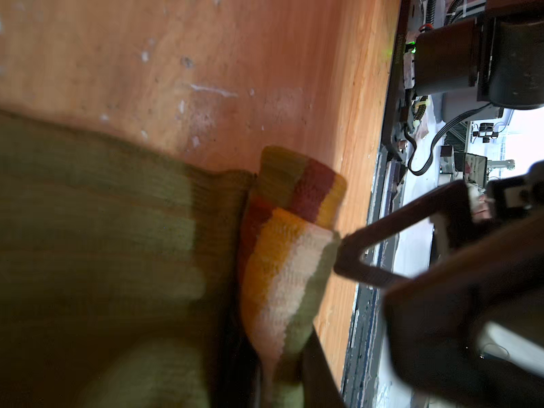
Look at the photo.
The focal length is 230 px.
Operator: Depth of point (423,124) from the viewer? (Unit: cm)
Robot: 36.7
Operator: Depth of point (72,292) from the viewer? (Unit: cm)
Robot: 6.0
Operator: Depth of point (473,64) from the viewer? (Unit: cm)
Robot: 21.5
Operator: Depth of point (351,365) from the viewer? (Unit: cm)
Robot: 23.0
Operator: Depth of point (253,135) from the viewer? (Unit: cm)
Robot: 10.0
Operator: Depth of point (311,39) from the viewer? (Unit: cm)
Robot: 12.4
